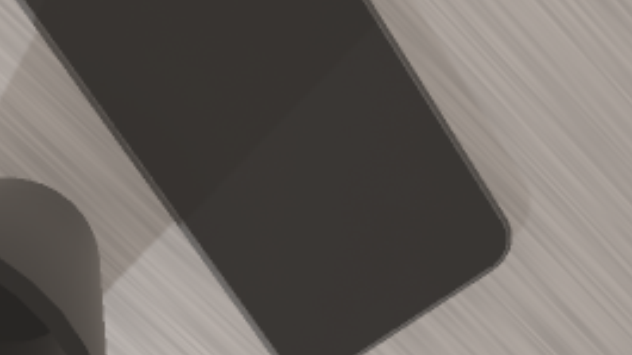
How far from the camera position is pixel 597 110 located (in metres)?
0.22

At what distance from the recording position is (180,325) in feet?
0.70

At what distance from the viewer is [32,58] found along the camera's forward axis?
194 mm

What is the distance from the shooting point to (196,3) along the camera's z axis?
0.631 ft

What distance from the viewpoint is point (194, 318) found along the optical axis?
0.698 feet

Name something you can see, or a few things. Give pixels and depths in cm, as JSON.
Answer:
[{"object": "phone", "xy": [246, 75], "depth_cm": 19.7}]

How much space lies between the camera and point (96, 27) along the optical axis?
0.619 ft

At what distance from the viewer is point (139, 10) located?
0.19m
